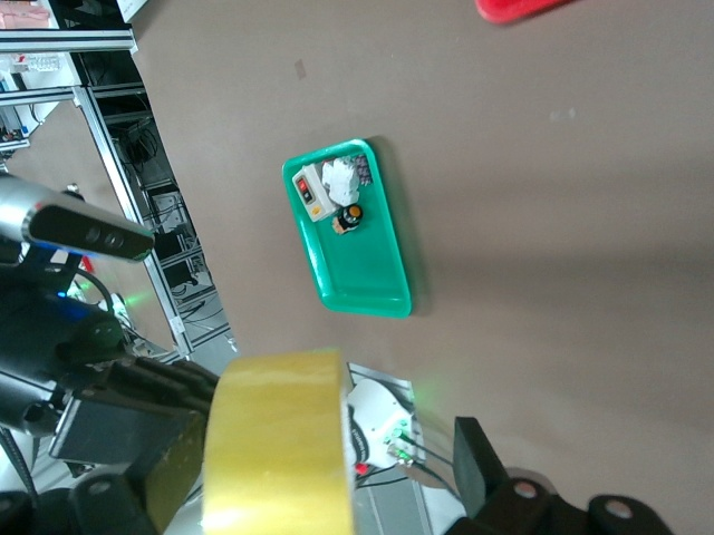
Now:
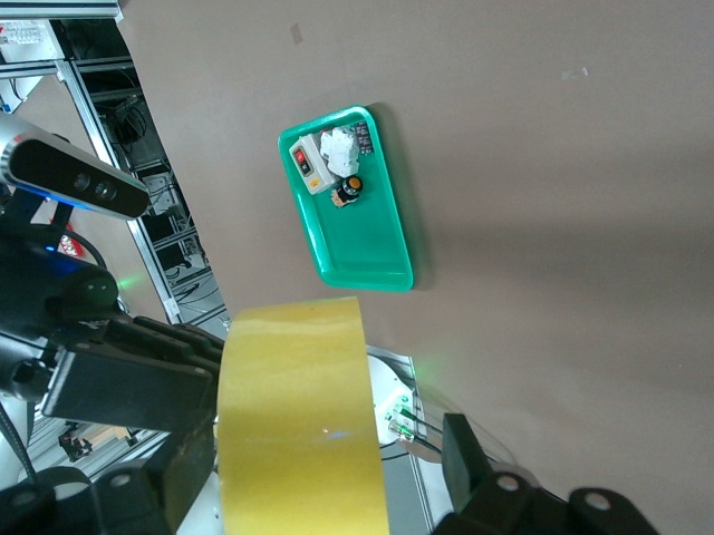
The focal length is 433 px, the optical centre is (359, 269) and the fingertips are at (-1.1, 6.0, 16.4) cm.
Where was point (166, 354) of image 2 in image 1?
[164, 396]
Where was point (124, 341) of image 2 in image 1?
[126, 384]
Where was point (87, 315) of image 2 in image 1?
[93, 358]
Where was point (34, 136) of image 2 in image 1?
[51, 201]
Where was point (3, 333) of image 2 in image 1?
[17, 377]
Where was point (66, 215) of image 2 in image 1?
[76, 261]
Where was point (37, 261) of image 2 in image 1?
[49, 308]
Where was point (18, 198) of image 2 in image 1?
[34, 250]
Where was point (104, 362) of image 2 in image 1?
[106, 409]
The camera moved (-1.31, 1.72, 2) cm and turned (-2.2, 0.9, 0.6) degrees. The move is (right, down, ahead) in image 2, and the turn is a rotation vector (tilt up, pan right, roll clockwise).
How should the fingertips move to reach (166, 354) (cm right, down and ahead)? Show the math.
In image 1: (164, 396)
Lens distortion: small
Without the rotation = (164, 396) rotated by (2.2, -0.9, -0.6) degrees = (159, 381)
Shift in y = 381 - 354 = 27 px
Pixels from centre = 381 - 269 = 112 px
Depth = (focal length × move down - pixels from centre × move ahead) / shift = (433 × 1.72 - 112 × 2) / 27 = (744.76 - 224) / 27 = 520.76 / 27 = 19.3 cm
Right of the camera = (x - centre x) × depth / focal length = (166 - 359) × 19.3 / 433 = -8.6 cm
Down from the camera = (y - centre y) × depth / focal length = (354 - 269) × 19.3 / 433 = 3.8 cm
From the fingertips = (right, down, depth) - fingertips = (-8.6, 3.8, 19.3) - (-1.1, 6.0, 16.4) = (-7.5, -2.2, 2.9) cm
Is that point where the fingertips would close? no
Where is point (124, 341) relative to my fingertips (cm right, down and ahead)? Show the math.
In image 1: (126, 384)
Lens distortion: small
Without the rotation = (126, 384) rotated by (2.2, -0.9, -0.6) degrees = (121, 370)
Shift in y = 370 - 341 = 29 px
Pixels from centre = 370 - 269 = 101 px
Depth = (focal length × move down - pixels from centre × move ahead) / shift = (433 × 1.72 - 101 × 2) / 29 = (744.76 - 202) / 29 = 542.76 / 29 = 18.7 cm
Right of the camera ≈ -10.3 cm
Down from the camera ≈ 3.2 cm
From the fingertips = (right, down, depth) - fingertips = (-10.3, 3.2, 18.7) - (-1.1, 6.0, 16.4) = (-9.2, -2.8, 2.3) cm
Is that point where the fingertips would close? no
